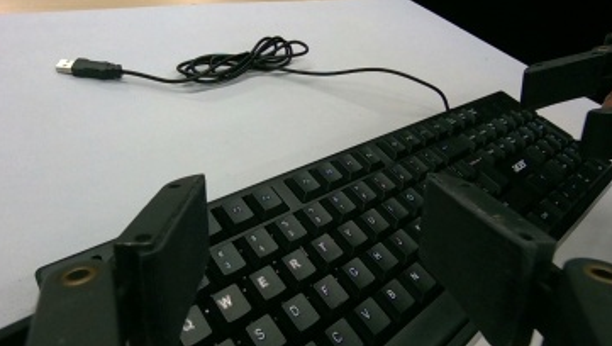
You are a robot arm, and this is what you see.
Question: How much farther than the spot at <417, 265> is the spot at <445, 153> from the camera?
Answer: about 81 mm

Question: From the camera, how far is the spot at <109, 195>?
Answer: about 201 mm

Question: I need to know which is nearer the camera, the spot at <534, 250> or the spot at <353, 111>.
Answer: the spot at <534, 250>

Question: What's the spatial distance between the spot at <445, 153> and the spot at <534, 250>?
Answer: about 220 mm

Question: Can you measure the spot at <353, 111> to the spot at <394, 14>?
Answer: about 305 mm

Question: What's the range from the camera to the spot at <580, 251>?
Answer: about 273 mm

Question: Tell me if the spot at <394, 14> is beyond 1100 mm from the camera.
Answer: no

